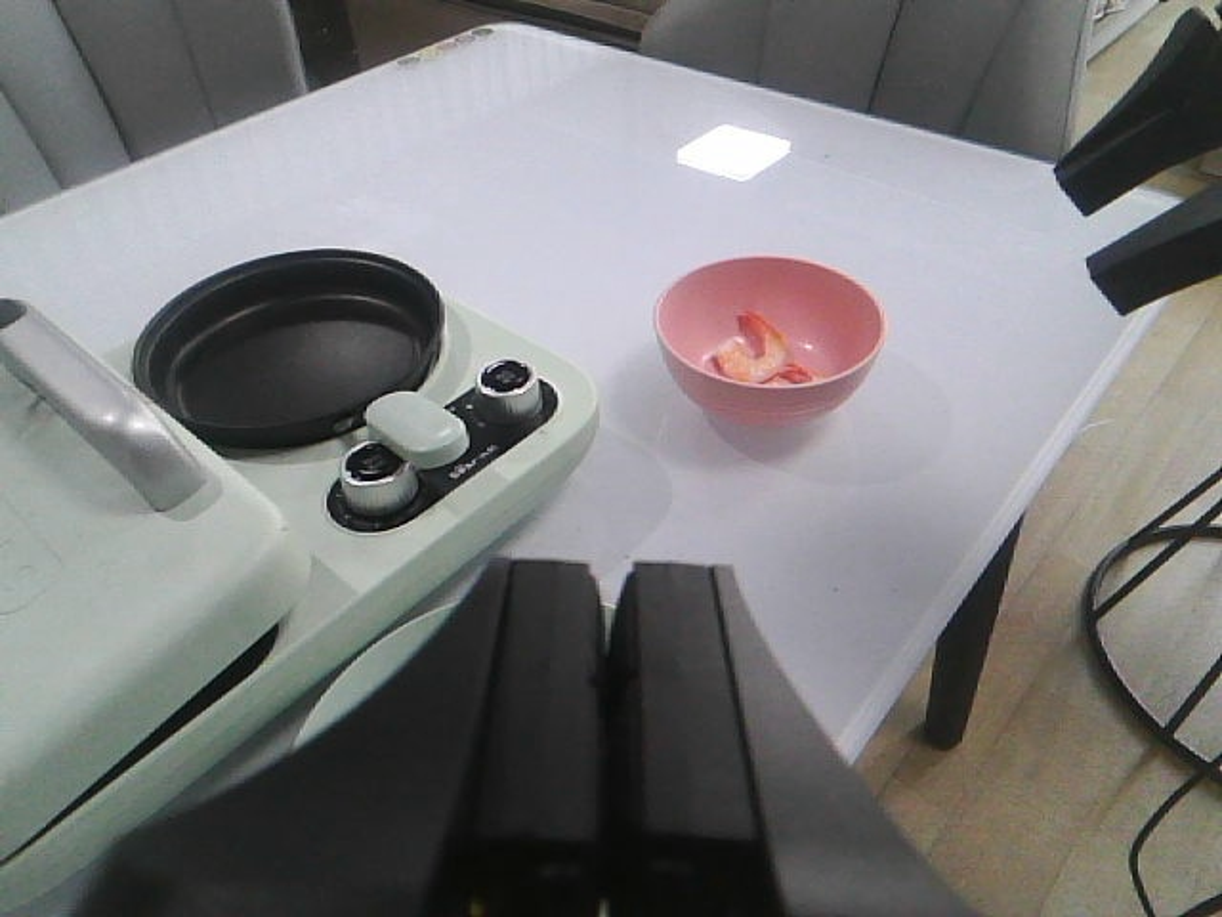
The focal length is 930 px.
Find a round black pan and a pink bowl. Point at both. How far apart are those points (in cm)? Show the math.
Round black pan: at (273, 354), depth ≈ 55.2 cm
Pink bowl: at (833, 325), depth ≈ 58.7 cm
Gap in the image plane ≈ 33.8 cm
Depth gap = 58.7 - 55.2 = 3.5 cm
Total distance = sqrt(gap in the image plane^2 + depth gap^2) = sqrt(33.8^2 + 3.5^2) = 34.0 cm
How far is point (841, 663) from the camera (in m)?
0.440
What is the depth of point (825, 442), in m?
0.555
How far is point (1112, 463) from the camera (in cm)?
168.2
